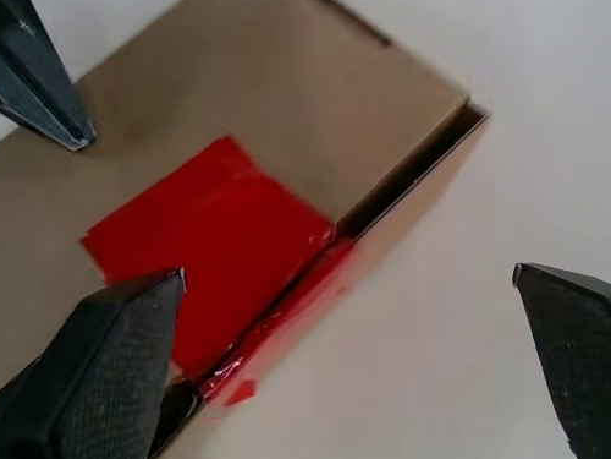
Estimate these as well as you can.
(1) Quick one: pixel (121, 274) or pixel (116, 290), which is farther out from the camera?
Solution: pixel (121, 274)
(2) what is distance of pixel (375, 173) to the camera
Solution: roughly 4.7 inches
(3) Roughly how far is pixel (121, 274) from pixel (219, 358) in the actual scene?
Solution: roughly 1.2 inches
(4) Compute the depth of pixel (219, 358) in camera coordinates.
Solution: roughly 4.2 inches
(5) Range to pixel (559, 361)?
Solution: roughly 3.2 inches
